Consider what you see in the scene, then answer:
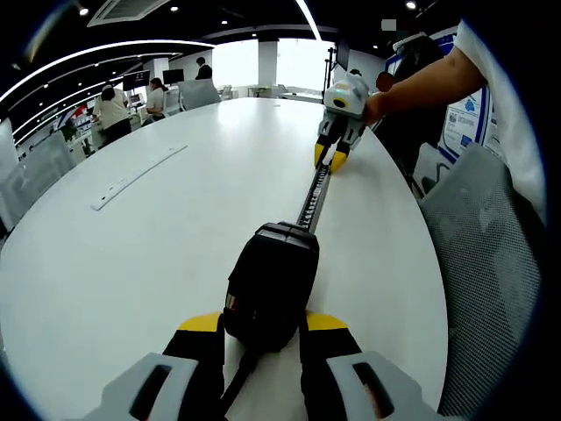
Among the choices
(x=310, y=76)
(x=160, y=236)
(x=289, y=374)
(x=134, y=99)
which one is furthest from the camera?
(x=310, y=76)

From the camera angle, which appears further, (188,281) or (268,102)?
(268,102)

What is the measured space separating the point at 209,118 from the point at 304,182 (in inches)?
26.27

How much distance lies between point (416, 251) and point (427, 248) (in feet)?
0.10

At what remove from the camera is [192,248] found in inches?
7.89

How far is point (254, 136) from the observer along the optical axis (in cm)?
50.1

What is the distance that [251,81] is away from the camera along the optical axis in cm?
456.7

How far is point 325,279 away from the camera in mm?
179

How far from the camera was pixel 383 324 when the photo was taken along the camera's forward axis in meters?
0.14

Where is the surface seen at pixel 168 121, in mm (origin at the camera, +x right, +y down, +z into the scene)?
(-546, -536, 780)

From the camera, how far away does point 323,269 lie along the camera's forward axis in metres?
0.19

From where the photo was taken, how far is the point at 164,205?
257 mm

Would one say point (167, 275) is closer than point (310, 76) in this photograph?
Yes

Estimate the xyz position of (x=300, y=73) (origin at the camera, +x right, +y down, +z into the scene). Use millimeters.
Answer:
(839, -4278, 4056)

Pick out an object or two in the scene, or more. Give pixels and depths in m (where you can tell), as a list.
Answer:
- case [272, 286]: 0.090 m
- grey mesh chair [487, 255]

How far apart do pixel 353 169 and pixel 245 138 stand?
305 millimetres

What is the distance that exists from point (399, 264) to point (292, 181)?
0.709 feet

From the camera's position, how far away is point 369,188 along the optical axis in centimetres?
31.7
